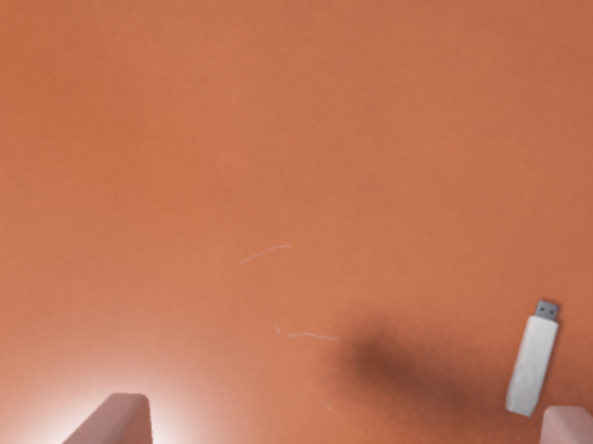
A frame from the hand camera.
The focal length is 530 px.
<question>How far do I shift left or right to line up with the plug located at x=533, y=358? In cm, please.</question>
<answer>6.9 cm right</answer>
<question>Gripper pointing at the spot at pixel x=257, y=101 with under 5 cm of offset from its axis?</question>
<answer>No</answer>
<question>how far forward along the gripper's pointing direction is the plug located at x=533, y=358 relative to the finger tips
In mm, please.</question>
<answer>~71 mm</answer>
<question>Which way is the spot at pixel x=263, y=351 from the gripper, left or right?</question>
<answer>Left</answer>
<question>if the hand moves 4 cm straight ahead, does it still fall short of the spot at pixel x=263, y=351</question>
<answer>Yes</answer>
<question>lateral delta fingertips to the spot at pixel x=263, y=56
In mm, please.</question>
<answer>38 mm left</answer>
